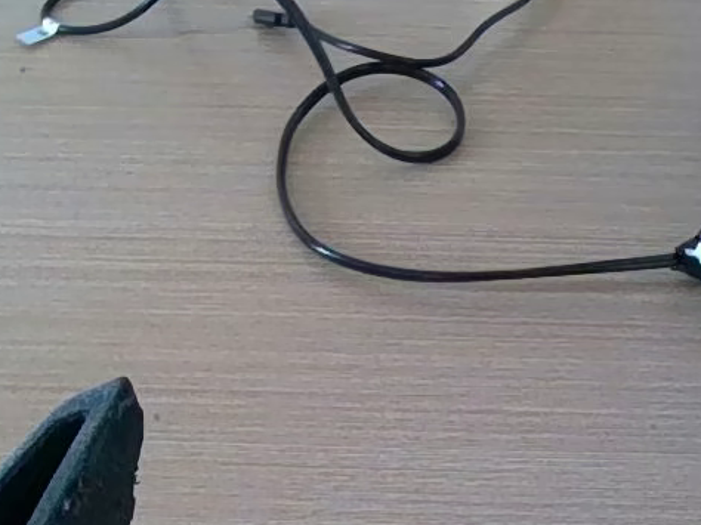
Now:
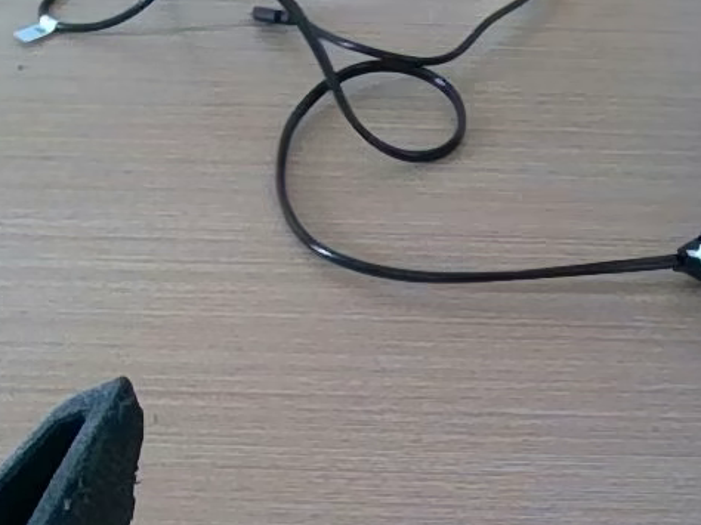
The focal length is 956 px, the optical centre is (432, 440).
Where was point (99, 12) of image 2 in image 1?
[101, 15]
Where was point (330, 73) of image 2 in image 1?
[330, 75]
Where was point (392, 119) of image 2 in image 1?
[392, 120]
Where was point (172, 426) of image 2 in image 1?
[173, 424]
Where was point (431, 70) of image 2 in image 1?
[430, 72]
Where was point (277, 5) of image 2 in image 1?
[278, 7]
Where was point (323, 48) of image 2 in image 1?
[323, 50]
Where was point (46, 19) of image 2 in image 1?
[48, 22]
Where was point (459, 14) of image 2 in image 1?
[458, 16]
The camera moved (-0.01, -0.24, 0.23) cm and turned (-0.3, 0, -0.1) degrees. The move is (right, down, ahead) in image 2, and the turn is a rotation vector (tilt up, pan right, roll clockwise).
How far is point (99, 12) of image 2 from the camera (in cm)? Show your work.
Match in image 1: (101, 15)
Lens distortion: small
Corrected for the turn = (101, 15) rotated by (0.3, 0, 0.1) degrees = (101, 8)
Shift in y = 8 - 12 = -4 px, too small to triangulate
Estimated depth ≈ 42.8 cm
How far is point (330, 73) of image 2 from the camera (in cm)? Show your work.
Match in image 1: (330, 75)
Lens distortion: small
Corrected for the turn = (330, 75) rotated by (0.3, 0, 0.1) degrees = (330, 69)
Shift in y = 69 - 73 = -4 px, too small to triangulate
Estimated depth ≈ 39.4 cm
